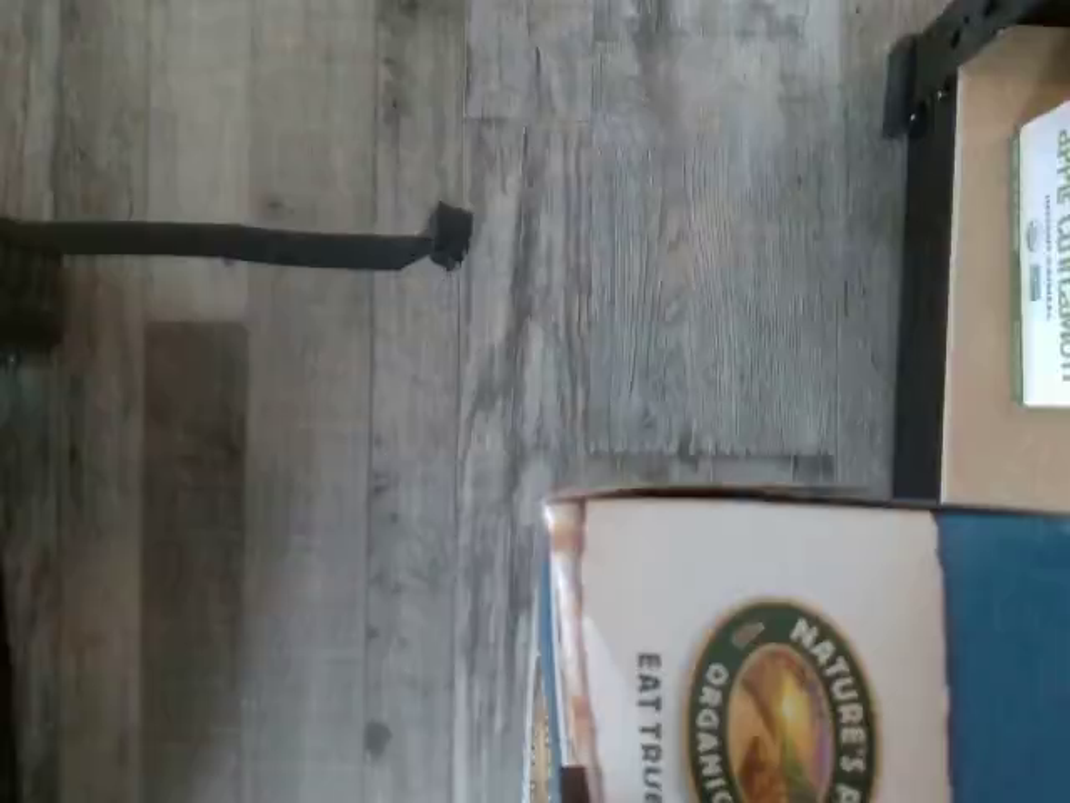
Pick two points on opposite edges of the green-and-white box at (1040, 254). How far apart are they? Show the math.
True size ~ 12.1 cm
Endpoints: (1040, 117), (1040, 405)
Apparent size = 405 - 117 = 288 px
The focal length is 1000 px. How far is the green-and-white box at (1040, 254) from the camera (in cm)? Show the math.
Depth = focal length * true size / apparent size = 1000 * 12.1 / 288 = 42.0 cm
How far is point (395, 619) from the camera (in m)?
0.54
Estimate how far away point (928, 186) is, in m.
0.49
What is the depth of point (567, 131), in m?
0.54
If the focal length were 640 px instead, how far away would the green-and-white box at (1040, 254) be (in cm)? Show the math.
Depth = focal length * true size / apparent size = 640 * 12.1 / 288 = 26.9 cm
